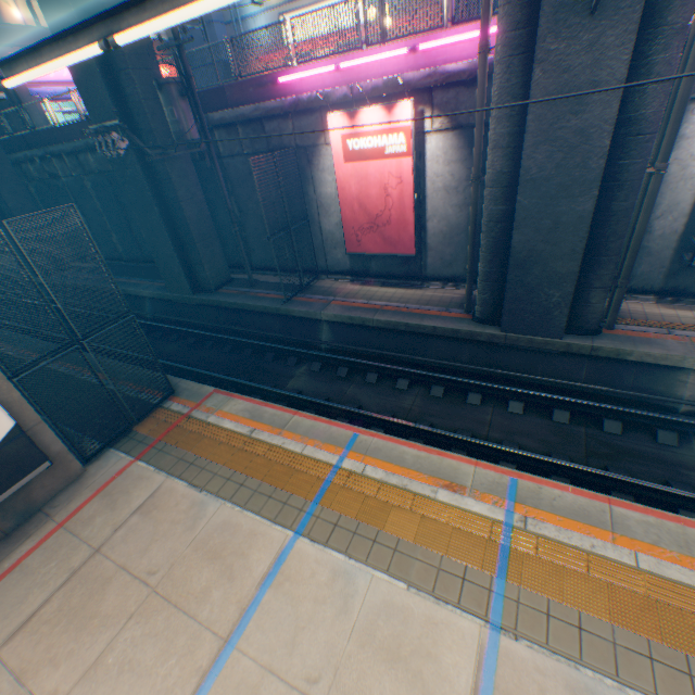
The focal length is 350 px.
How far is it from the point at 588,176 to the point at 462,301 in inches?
196

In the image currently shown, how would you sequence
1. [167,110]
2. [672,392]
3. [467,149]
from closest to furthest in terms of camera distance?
[672,392] → [467,149] → [167,110]

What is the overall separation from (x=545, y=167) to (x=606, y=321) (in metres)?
4.47

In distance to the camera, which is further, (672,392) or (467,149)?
(467,149)

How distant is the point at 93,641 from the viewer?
190 inches

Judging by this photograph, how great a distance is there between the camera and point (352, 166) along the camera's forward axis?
11.1 m

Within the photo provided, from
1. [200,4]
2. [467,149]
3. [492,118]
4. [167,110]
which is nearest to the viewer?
[200,4]

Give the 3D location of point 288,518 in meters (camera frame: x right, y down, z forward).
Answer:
(-1.02, 2.94, 5.98)

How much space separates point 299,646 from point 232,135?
15.1 m

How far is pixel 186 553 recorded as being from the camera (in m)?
5.68

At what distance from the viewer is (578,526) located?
525cm

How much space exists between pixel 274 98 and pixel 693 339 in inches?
560

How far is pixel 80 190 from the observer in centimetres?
1903

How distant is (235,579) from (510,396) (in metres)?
7.47

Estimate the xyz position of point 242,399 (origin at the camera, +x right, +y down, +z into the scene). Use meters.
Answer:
(-2.67, 1.31, 8.84)

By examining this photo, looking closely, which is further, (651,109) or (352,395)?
(352,395)

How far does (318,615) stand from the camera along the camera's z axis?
15.5ft

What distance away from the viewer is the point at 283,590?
504 cm

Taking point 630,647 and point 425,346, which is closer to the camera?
point 630,647

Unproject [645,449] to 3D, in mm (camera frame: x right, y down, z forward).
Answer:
(6450, 2197, 7520)

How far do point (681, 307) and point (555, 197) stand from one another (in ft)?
18.2

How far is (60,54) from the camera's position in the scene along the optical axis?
3.78m

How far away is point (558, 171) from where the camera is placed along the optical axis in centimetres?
720
